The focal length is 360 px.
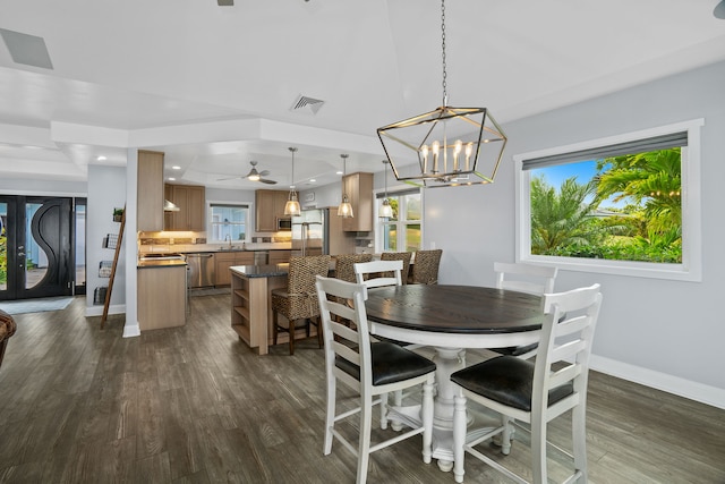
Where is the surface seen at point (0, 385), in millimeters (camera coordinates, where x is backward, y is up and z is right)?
(-2910, -1178, -2964)

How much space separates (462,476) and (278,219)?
7.88 m

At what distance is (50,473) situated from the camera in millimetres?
1881

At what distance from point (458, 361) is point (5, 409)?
321 centimetres

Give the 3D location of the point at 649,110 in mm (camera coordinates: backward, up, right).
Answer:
(-2939, 1087, 2376)

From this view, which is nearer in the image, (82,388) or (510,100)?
(82,388)

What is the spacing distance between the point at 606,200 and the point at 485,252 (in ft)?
4.45

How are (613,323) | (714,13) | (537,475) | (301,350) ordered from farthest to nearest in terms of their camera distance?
(301,350)
(613,323)
(714,13)
(537,475)

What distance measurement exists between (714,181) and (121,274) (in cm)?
714

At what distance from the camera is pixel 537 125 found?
3.76 meters

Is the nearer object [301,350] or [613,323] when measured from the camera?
[613,323]

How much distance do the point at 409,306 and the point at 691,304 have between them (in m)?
2.35

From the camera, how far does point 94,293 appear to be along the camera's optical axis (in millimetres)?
5473

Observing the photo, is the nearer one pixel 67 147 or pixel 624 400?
pixel 624 400

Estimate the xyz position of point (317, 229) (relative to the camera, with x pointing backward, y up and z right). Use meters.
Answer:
(-6.88, 0.24, -0.87)

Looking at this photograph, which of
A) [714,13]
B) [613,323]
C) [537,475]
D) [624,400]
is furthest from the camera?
[613,323]

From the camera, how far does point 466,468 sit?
1.91m

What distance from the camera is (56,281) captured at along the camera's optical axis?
269 inches

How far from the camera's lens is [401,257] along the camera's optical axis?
4.32m

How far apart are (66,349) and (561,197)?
560 cm

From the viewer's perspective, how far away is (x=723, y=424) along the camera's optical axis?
2.34 metres

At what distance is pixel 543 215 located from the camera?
3.95 metres

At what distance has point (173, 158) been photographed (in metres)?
4.95
